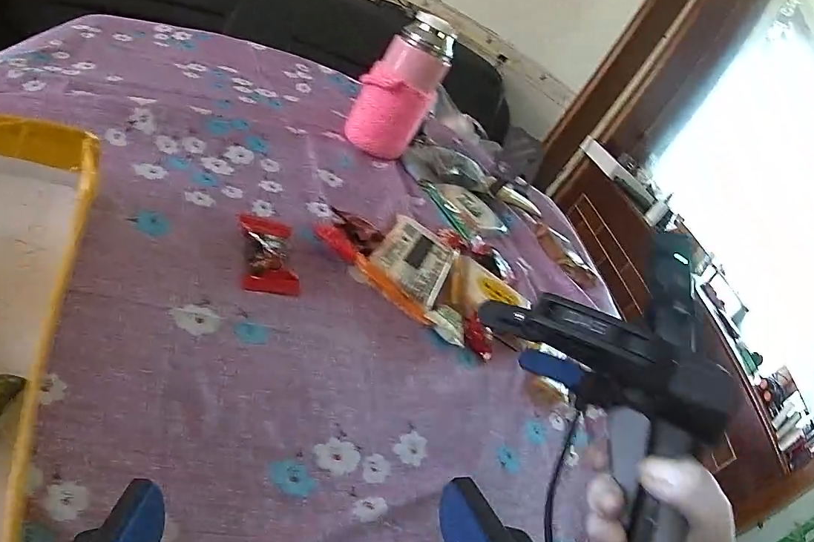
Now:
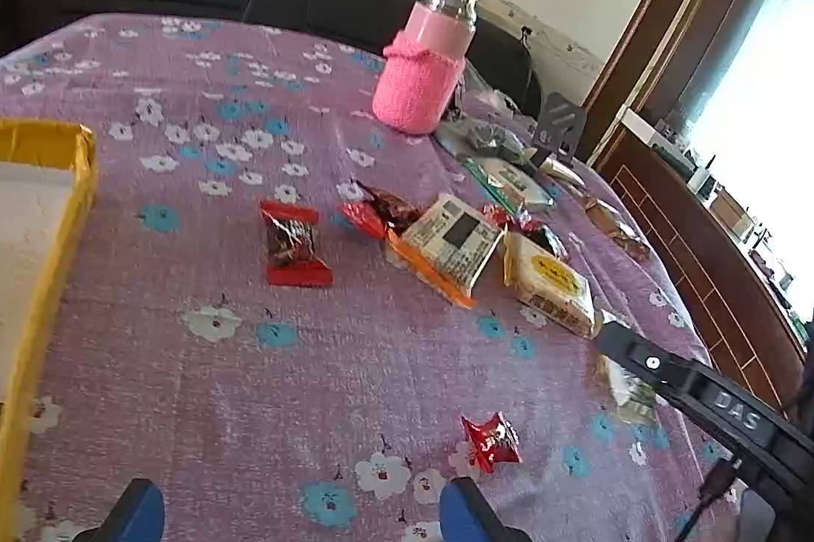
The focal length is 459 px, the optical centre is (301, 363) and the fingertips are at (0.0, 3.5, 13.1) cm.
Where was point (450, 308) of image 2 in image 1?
[404, 320]
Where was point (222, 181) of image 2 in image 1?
[206, 192]
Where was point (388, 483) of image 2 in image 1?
[341, 463]
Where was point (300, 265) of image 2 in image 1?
[272, 274]
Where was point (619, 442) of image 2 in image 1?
[551, 445]
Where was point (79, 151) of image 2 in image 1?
[86, 155]
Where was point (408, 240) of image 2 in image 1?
[375, 262]
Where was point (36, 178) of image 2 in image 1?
[41, 175]
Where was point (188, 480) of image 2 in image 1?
[173, 450]
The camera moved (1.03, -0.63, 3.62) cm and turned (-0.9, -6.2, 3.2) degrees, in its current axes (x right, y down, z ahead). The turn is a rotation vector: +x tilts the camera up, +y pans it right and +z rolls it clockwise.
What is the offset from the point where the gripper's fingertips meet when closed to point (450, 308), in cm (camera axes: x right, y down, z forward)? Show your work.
In image 1: (404, 320)
Lens distortion: small
Without the rotation = (404, 320) rotated by (0.9, 6.2, -3.2) degrees = (455, 304)
Parallax in x = 455 − 450 = 5 px, too small to triangulate
Depth by eye ≈ 28.2 cm
Right of the camera ≈ 9.6 cm
Down from the camera ≈ -3.6 cm
Offset = (right, down, depth) − fingertips = (9.6, -3.6, 28.2) − (0.0, 3.5, 13.1) = (9.6, -7.1, 15.1) cm
Between the fingers? no
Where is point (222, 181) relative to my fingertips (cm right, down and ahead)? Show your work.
In image 1: (206, 192)
Lens distortion: too large to triangulate
Depth by eye ≈ 29.3 cm
Right of the camera ≈ -5.4 cm
Down from the camera ≈ -12.5 cm
Offset = (right, down, depth) − fingertips = (-5.4, -12.5, 29.3) − (0.0, 3.5, 13.1) = (-5.4, -16.0, 16.2) cm
Between the fingers? no
